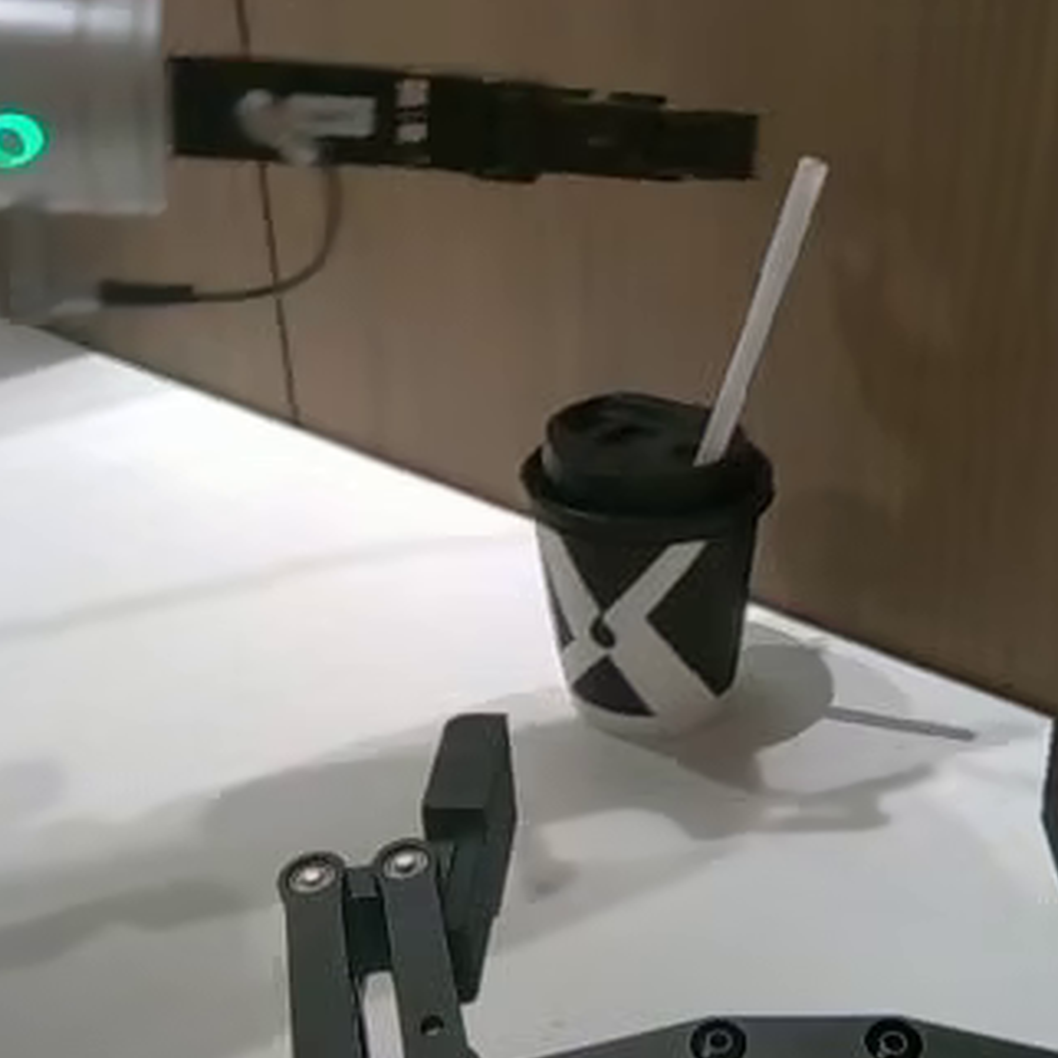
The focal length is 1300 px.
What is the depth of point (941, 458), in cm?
48.4
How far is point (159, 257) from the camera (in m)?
0.80
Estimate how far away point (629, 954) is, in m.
0.38
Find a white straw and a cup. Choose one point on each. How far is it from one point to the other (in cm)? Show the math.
White straw: pixel (740, 376), depth ≈ 42.6 cm
Cup: pixel (645, 530), depth ≈ 42.6 cm
Gap in the image plane ≈ 5.9 cm
Depth gap = 42.6 - 42.6 = 0.0 cm
Distance = √(gap in the image plane² + depth gap²) = √(5.9² + 0.0²) = 5.9 cm
